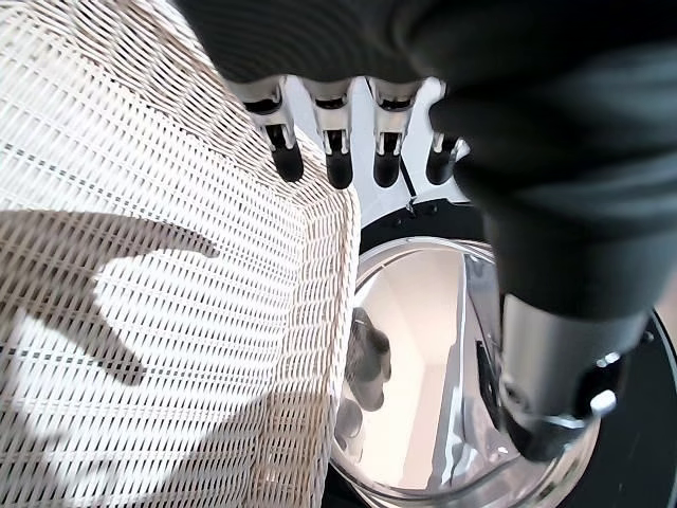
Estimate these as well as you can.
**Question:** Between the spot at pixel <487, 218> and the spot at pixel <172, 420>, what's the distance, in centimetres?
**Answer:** 26.5 centimetres

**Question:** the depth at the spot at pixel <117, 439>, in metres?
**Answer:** 0.220 metres

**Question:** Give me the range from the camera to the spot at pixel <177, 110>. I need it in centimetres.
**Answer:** 26.8 centimetres

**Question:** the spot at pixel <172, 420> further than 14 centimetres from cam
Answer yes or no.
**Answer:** yes

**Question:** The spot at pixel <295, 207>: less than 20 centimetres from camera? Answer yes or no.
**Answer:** no

